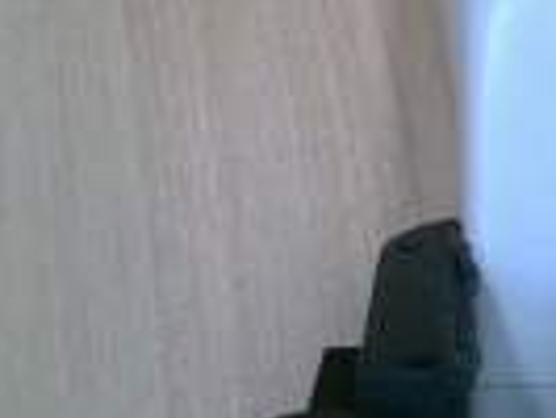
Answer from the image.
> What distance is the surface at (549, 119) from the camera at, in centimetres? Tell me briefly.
The camera is separated from the surface at (549, 119) by 8.2 centimetres.
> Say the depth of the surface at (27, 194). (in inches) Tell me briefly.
Measured from the camera, the surface at (27, 194) is 5.0 inches away.
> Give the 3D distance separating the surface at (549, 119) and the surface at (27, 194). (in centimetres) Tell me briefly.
Measured point to point, the surface at (549, 119) and the surface at (27, 194) are 7.3 centimetres apart.
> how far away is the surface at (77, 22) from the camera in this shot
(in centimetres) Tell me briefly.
The camera is separated from the surface at (77, 22) by 13.4 centimetres.
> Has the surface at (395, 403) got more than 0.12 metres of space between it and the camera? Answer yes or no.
no
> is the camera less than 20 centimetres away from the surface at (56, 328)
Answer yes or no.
yes
